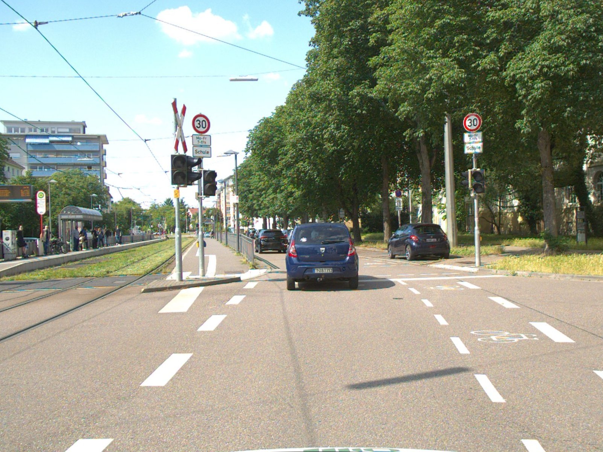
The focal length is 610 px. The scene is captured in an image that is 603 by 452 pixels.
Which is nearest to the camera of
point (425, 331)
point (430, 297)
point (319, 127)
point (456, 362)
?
point (456, 362)

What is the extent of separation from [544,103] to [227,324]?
1334 centimetres

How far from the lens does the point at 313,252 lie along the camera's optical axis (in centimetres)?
1355

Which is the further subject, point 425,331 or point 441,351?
point 425,331

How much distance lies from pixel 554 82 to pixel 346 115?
13.9 m

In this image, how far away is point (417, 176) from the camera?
41.3 m

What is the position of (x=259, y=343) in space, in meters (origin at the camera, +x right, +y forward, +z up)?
(-0.55, 8.00, -1.47)

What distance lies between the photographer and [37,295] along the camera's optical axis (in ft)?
49.3

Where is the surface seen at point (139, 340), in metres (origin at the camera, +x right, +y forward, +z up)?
(-2.23, 8.44, -1.50)

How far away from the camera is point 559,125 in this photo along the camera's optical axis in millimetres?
19682

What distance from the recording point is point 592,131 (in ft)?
70.9

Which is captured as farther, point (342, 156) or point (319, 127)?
point (342, 156)

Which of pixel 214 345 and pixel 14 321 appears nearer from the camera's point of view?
pixel 214 345

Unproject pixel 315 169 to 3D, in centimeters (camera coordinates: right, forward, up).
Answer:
(89, 3968, 352)

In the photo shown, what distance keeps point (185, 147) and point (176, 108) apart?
1027 millimetres

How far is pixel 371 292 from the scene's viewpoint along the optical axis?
13526 mm

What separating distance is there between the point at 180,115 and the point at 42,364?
32.0ft

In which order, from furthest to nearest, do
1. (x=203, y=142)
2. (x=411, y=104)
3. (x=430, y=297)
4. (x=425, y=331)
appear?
(x=411, y=104)
(x=203, y=142)
(x=430, y=297)
(x=425, y=331)

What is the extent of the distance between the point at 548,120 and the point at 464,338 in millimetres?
15452

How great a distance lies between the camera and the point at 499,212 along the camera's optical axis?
57.3m

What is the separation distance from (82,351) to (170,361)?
1.32 meters

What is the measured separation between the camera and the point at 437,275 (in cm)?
1725

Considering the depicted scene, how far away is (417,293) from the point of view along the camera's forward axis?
42.8ft
